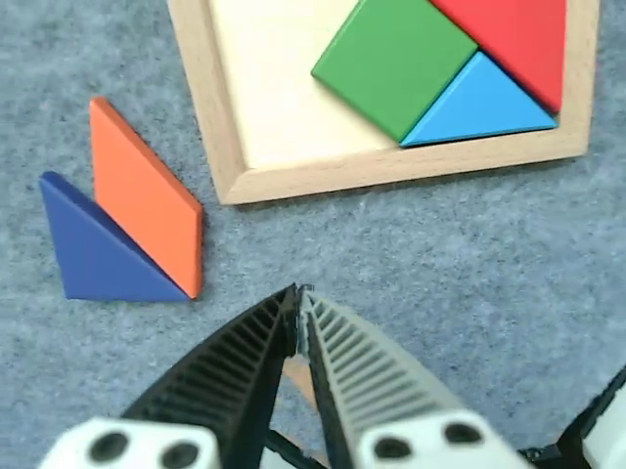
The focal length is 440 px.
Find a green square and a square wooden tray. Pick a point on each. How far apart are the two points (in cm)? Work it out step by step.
Green square: at (396, 51), depth: about 13.0 cm
Square wooden tray: at (281, 139), depth: about 14.7 cm
Difference in the image plane: about 4.2 cm
Depth difference = 14.7 - 13.0 = 1.7 cm
Straight-line distance = sqrt(difference in the image plane^2 + depth difference^2) = sqrt(4.2^2 + 1.7^2) = 4.5 cm
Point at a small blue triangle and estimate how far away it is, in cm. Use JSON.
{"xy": [103, 264], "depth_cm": 15.8}
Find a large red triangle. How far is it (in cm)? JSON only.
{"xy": [520, 33], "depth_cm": 12.8}
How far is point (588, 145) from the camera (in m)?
0.148
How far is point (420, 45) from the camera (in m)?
0.130
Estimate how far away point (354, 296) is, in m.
0.172
